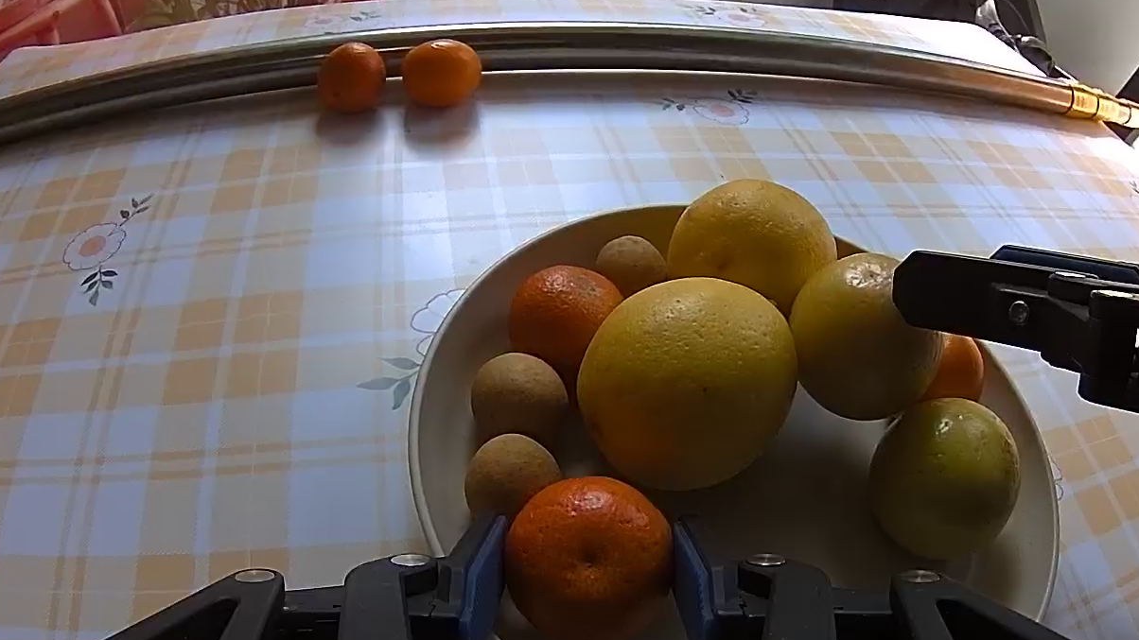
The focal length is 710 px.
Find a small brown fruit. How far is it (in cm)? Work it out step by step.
Position in the image: (511, 466)
Edge pixels: (467, 505), (541, 446)
Size in the image = √((541 - 467)² + (505 - 446)²) = 95 px
True size ≈ 2.4 cm
Distance from the camera = focal length × true size / size in the image = 710 × 2.4 / 95 = 17.9 cm
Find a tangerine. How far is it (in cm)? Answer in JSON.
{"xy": [589, 547], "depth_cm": 12.7}
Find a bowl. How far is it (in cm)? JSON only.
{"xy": [799, 505], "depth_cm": 20.4}
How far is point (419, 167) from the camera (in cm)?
30.5
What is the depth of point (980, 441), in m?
0.173
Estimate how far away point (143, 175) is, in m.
0.288
